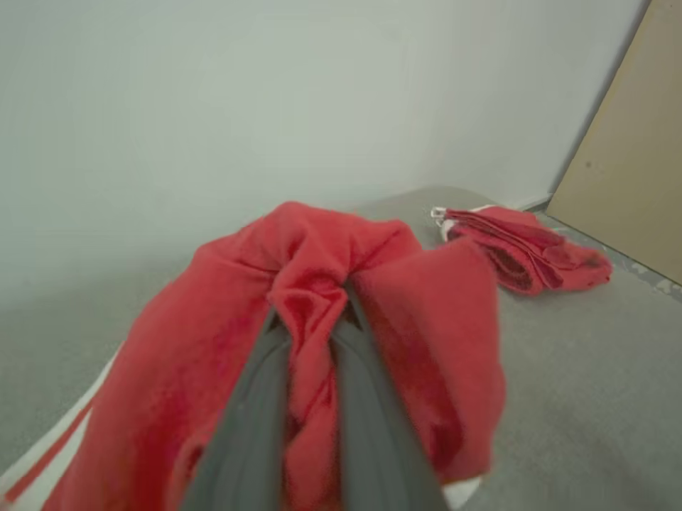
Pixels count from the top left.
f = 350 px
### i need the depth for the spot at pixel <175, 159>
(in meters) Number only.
0.428

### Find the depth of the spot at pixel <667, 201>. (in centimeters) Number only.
99.5

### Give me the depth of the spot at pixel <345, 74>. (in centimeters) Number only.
51.9

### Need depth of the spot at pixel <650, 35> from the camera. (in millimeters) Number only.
911

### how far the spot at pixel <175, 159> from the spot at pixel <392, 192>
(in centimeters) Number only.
43.4

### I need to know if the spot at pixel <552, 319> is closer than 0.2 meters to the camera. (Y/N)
N

